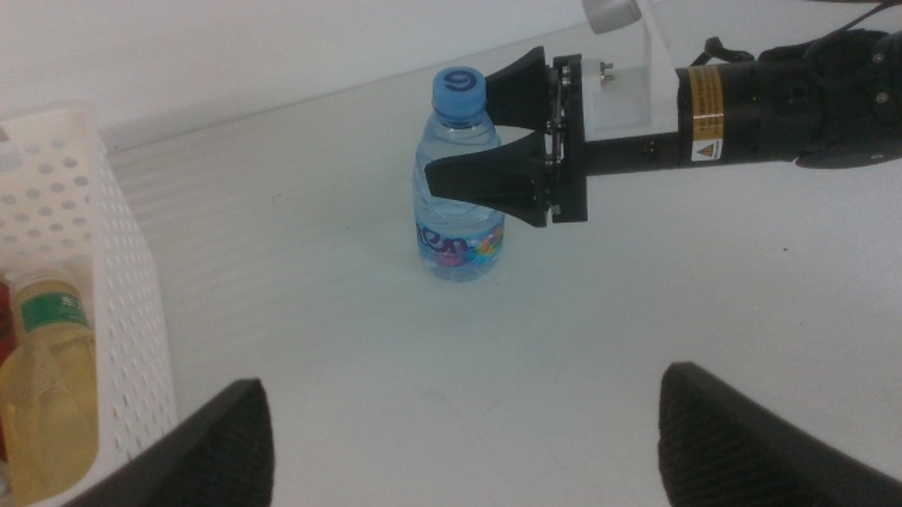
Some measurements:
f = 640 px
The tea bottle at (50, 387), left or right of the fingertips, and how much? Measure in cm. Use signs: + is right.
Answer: -22.2
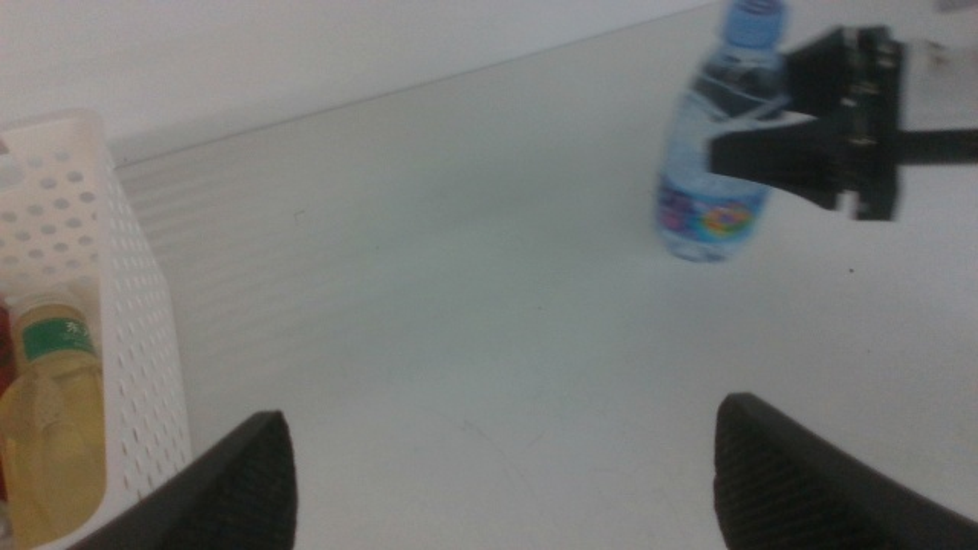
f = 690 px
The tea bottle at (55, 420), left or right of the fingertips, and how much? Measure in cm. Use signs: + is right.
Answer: -22.1
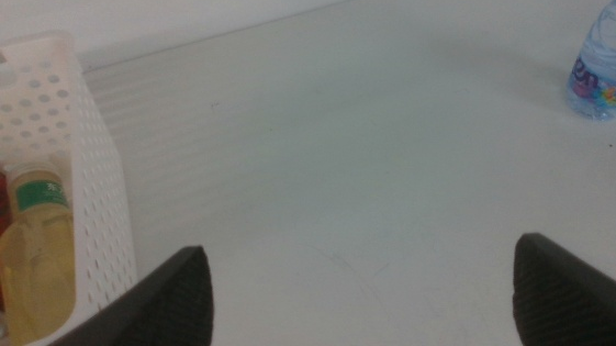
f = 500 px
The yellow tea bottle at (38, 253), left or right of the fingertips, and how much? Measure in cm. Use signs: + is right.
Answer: -22.6
